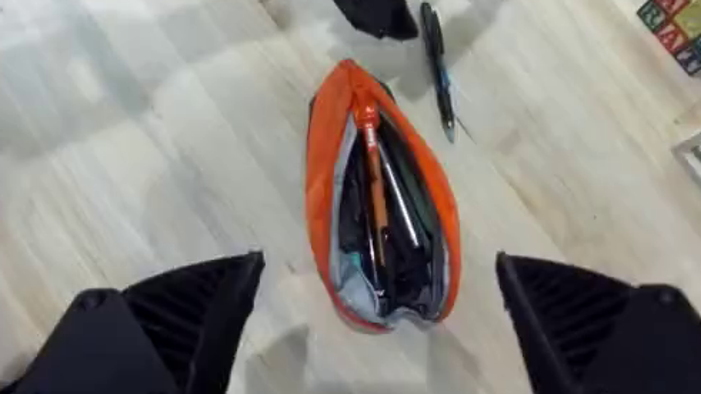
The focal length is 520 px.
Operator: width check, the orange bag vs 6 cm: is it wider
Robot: Yep
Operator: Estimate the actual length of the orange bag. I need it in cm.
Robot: ~20.8 cm
